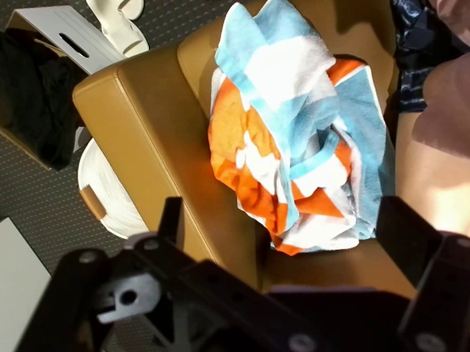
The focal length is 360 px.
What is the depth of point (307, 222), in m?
0.711
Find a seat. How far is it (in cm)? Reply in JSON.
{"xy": [332, 269], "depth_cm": 73.5}
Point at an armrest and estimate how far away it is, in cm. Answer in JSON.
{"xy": [145, 117], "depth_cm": 57.7}
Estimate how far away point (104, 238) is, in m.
1.617
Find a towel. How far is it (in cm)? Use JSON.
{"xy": [293, 136], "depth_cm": 64.8}
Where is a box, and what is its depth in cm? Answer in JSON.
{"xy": [81, 37], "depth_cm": 112.4}
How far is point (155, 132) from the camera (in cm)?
58.9
